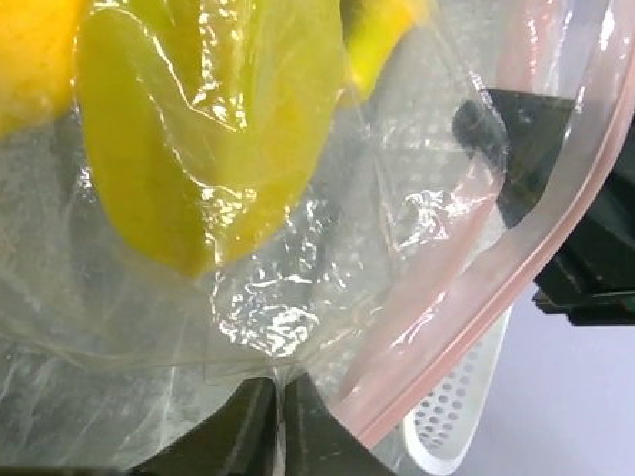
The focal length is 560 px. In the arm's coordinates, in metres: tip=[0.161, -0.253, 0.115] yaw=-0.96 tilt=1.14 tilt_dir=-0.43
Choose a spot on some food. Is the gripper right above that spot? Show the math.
Food: at (212, 63)
Spot straight below the gripper: (40, 306)
Gap right in the image ≈ 0.000 m
Gap up in the image ≈ 0.076 m
Image right, in the arm's axes = (cos(yaw), sin(yaw)) = (cos(-0.96), sin(-0.96)) = (0.574, -0.819)
Image up, in the arm's axes = (-sin(yaw), cos(yaw)) = (0.819, 0.574)
Move = gap right × image right + gap up × image up = 0.000 × (0.574, -0.819) + 0.076 × (0.819, 0.574) = (0.062, 0.044) m
Target = tip + move = (0.161, -0.253) + (0.062, 0.044) = (0.223, -0.209) m
Distance to move = √(0.062² + 0.044²) = 0.076 m
Lined up (within 0.02 m)? 0.076 ≥ 0.02, so no
